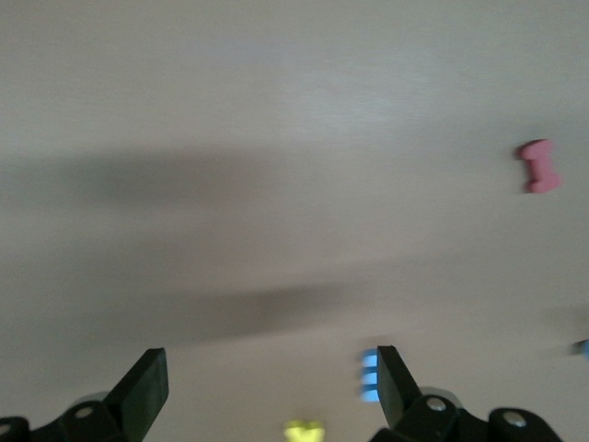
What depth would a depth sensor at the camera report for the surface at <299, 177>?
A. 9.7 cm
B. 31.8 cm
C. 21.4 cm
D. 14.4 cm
C
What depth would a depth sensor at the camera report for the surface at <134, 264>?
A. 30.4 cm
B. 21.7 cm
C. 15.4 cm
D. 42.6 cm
B
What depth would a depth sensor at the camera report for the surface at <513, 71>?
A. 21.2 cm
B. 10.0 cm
A
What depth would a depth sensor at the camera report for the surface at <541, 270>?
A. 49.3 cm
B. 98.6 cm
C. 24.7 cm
C
